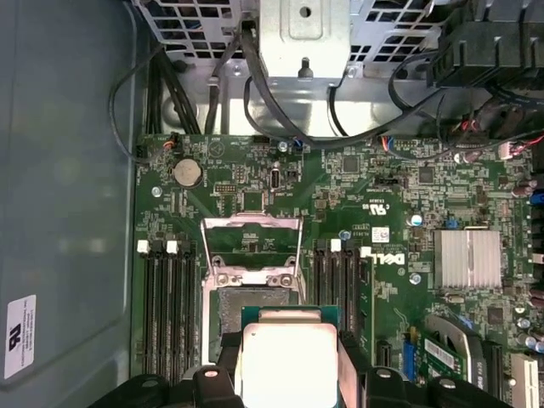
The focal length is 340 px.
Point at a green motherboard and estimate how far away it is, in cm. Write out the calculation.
Position in the image: (367, 201)
Opposite edges: (133, 258), (530, 258)
Size in the image = 530 - 133 = 397 px
True size ≈ 29.9 cm
Depth = focal length · true size / size in the image = 340 · 29.9 / 397 = 25.6 cm
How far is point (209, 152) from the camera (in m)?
0.256
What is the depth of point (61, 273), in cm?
16.6
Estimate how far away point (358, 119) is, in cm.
27.2
